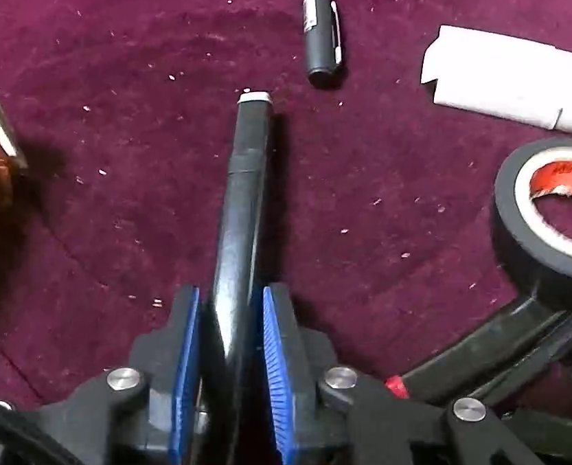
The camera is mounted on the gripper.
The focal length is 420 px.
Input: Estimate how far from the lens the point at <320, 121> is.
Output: 6 in
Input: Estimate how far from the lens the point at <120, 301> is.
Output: 5 in
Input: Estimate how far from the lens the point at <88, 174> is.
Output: 6 in
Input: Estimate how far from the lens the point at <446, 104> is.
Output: 6 in
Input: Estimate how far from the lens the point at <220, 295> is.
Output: 5 in
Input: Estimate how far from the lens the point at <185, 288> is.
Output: 4 in
